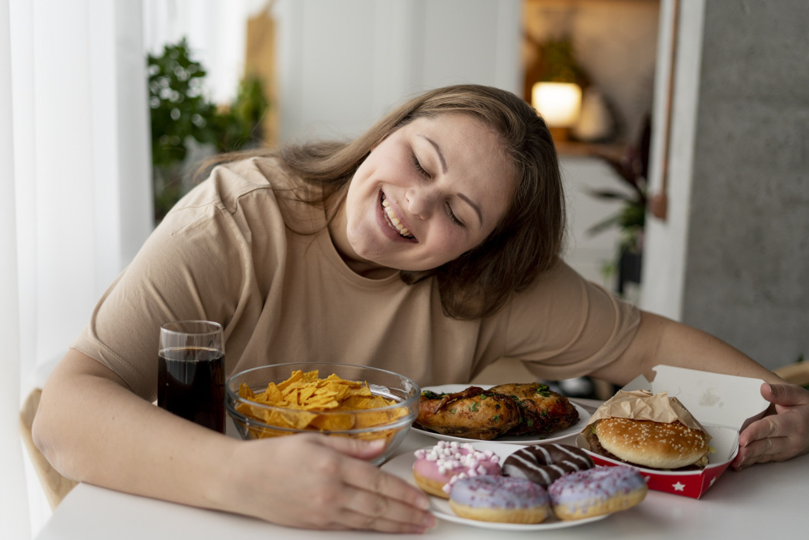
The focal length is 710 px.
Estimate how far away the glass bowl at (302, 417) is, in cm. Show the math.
Edges: (227, 381), (416, 418)
True size ≈ 25.1 cm
Apparent size = √((416 − 227)² + (418 − 381)²) = 193 px
Distance from the camera = focal length × true size ÷ apparent size = 710 × 25.1 ÷ 193 = 92.3 cm
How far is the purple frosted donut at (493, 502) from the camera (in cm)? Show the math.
Edges: (449, 496), (549, 502)
True size ≈ 11.5 cm
Apparent size = √((549 − 449)² + (502 − 496)²) = 100 px
Distance from the camera = focal length × true size ÷ apparent size = 710 × 11.5 ÷ 100 = 81.7 cm
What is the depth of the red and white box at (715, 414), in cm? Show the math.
Edges: (751, 378), (649, 488)
True size ≈ 26.0 cm
Apparent size = √((751 − 649)² + (488 − 378)²) = 150 px
Distance from the camera = focal length × true size ÷ apparent size = 710 × 26.0 ÷ 150 = 123.1 cm
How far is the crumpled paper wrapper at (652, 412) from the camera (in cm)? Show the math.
Edges: (584, 428), (706, 431)
True size ≈ 18.0 cm
Apparent size = √((706 − 584)² + (431 − 428)²) = 122 px
Distance from the camera = focal length × true size ÷ apparent size = 710 × 18.0 ÷ 122 = 104.8 cm
